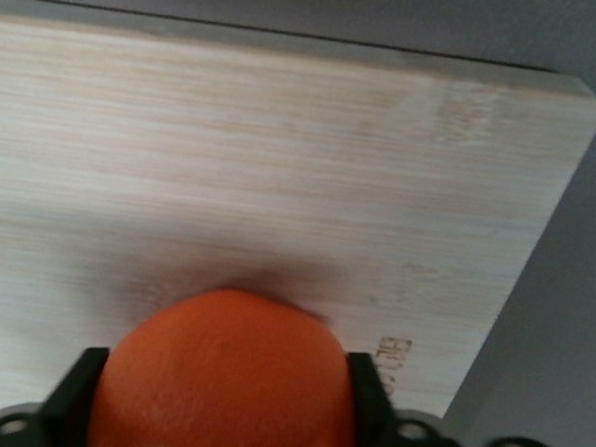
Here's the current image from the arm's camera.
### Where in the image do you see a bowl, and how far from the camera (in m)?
bowl not visible

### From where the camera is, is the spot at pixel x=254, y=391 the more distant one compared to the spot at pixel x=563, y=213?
nope

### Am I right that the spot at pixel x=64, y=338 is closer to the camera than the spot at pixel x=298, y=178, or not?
nope

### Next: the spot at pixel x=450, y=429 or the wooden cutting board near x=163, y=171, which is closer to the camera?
the wooden cutting board near x=163, y=171

